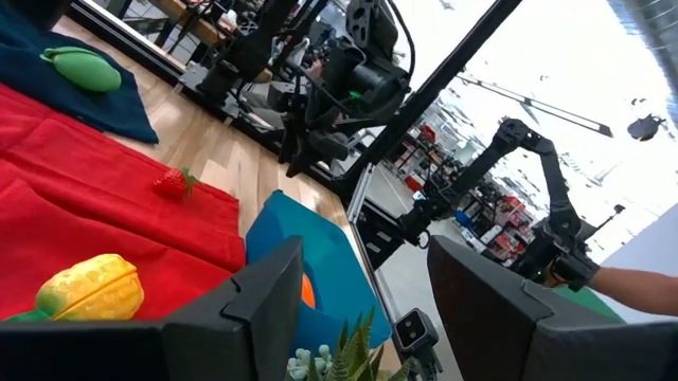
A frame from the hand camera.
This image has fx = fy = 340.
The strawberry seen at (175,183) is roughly 3.5 cm across.
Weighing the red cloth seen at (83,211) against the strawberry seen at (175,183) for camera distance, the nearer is the red cloth.
